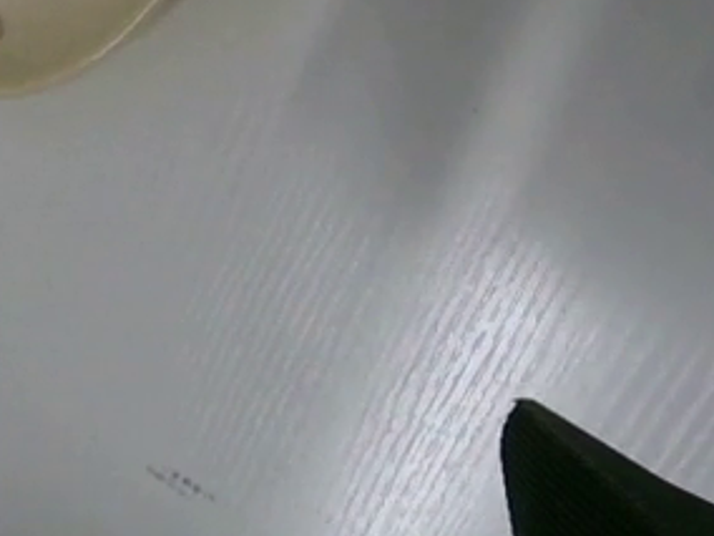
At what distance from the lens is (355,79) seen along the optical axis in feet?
0.716

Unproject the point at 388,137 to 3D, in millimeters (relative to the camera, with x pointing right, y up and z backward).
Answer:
(6, 29, -219)

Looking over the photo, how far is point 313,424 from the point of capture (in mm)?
244

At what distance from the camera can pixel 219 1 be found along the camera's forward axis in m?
0.224

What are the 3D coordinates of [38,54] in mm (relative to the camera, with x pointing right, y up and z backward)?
(-76, 51, -231)

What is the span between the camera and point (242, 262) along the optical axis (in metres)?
0.239

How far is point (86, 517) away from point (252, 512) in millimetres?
55

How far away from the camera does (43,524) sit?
28.3 cm

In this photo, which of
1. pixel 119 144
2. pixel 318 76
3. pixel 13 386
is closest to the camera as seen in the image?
pixel 318 76

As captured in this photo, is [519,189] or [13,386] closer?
[519,189]

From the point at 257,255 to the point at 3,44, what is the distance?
0.081 m

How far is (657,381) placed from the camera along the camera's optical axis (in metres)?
0.214

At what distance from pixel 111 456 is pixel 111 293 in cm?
4.8

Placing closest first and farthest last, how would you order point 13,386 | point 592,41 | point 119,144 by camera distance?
point 592,41 < point 119,144 < point 13,386

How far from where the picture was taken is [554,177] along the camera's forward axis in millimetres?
210

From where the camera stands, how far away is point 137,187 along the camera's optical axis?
243mm

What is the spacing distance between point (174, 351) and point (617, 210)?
0.114 metres

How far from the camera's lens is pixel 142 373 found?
0.257 metres

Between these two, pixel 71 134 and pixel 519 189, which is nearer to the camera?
pixel 519 189

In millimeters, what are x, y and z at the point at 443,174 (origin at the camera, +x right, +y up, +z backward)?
(18, 20, -217)

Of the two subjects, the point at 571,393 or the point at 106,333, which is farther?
the point at 106,333

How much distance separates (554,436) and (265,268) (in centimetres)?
12.1
